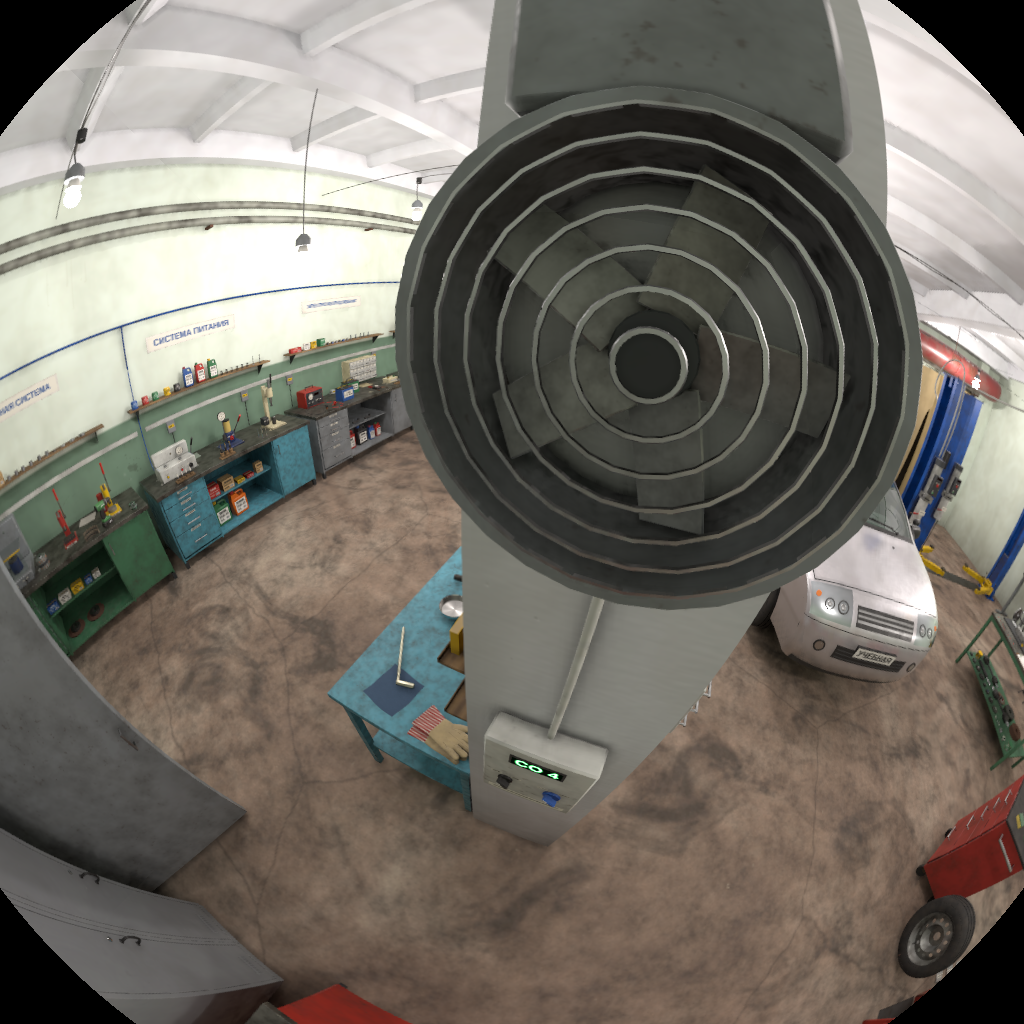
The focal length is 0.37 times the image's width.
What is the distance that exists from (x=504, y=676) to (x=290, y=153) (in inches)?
205.88

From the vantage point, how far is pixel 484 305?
0.337 m

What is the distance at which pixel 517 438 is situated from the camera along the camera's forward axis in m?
0.352

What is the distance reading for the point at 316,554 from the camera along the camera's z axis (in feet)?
10.756

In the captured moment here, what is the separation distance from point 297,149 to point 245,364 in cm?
263.4

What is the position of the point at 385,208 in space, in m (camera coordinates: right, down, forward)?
(-1.919, -4.605, 4.307)

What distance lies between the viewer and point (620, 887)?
1.225 meters

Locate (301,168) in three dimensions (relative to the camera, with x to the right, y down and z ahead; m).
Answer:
(-2.486, -4.057, 2.717)

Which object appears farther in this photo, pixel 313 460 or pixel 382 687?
pixel 313 460

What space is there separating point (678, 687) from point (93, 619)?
4.362m

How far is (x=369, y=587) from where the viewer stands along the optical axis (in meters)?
3.006

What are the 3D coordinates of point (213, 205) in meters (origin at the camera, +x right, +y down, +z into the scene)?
(-2.977, -3.056, 2.080)

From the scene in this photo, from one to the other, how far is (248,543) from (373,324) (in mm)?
3773

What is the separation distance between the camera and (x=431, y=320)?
0.271 metres

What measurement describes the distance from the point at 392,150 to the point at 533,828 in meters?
6.431

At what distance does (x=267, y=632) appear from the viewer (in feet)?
8.021

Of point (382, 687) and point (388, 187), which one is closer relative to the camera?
point (382, 687)

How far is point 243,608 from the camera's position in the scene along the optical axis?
8.502ft

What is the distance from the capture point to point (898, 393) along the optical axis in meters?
0.139

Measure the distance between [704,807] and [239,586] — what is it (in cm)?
392.4

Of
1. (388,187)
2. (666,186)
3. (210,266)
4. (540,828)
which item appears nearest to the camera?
(666,186)

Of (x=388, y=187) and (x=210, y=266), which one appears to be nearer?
(x=210, y=266)

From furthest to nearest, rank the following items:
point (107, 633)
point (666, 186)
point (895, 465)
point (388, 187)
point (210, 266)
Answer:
point (388, 187), point (210, 266), point (107, 633), point (666, 186), point (895, 465)
